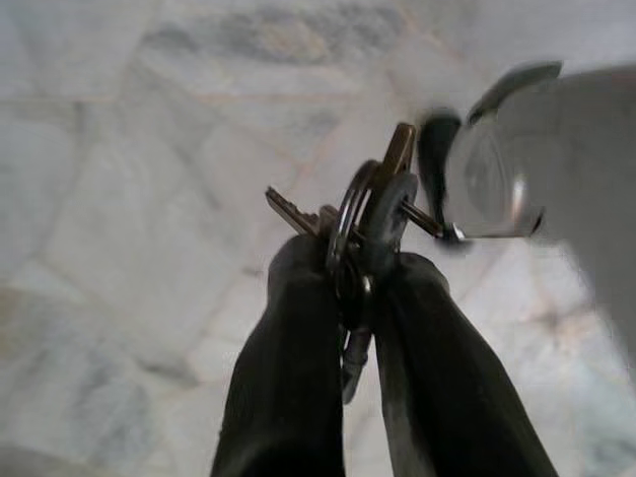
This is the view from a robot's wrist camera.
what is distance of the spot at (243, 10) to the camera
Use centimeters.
58.9 cm
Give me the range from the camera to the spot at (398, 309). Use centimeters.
7.3 cm
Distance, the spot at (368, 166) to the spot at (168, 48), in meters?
0.639 m
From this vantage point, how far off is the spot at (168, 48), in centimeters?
61.6 cm
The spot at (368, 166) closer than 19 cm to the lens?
yep
